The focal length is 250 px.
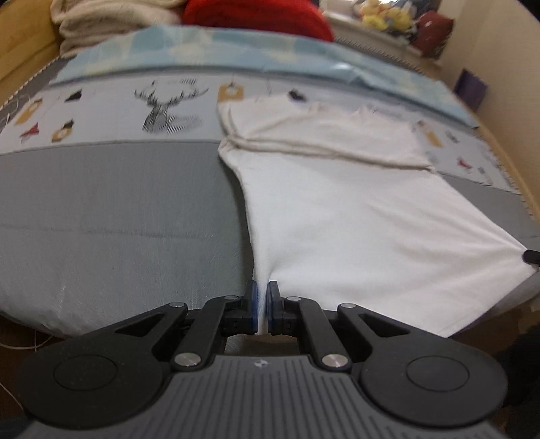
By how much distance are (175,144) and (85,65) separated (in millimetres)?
642

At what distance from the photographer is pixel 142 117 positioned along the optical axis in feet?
1.501

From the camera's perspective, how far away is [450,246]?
1.100 ft

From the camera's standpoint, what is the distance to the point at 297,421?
4.1cm

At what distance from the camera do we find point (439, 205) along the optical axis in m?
0.399

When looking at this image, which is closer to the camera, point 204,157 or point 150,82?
point 204,157

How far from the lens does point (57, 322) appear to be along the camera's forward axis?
0.222 meters

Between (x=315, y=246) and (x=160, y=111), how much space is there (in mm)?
432

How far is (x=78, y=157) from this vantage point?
37.2 cm

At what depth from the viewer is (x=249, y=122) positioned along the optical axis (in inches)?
18.07

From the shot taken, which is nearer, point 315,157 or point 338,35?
point 315,157

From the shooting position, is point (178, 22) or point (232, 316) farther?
point (178, 22)

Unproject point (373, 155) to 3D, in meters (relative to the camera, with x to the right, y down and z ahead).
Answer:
(0.221, -0.142, 0.458)

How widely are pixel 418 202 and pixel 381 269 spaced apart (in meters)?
0.192

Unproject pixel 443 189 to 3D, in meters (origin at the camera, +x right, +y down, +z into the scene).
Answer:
(0.386, -0.080, 0.436)

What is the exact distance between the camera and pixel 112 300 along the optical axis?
0.257m

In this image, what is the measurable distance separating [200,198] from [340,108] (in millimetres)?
456
